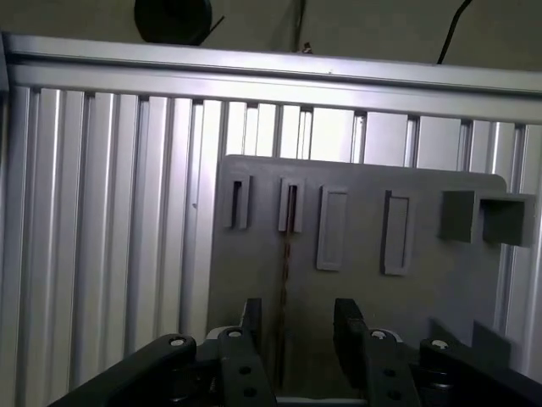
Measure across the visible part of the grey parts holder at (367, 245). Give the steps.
True size ≈ 20.7 cm
Edges: (211, 271), (497, 292)
Apparent size = √((497 − 211)² + (292 − 271)²) = 287 px
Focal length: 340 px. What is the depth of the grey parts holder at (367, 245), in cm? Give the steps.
Depth = focal length × true size ÷ apparent size = 340 × 20.7 ÷ 287 = 24.5 cm
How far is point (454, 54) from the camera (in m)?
1.015
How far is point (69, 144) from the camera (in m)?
0.242
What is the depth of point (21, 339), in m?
0.248
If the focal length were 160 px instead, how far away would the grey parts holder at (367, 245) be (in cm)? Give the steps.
Depth = focal length × true size ÷ apparent size = 160 × 20.7 ÷ 287 = 11.5 cm
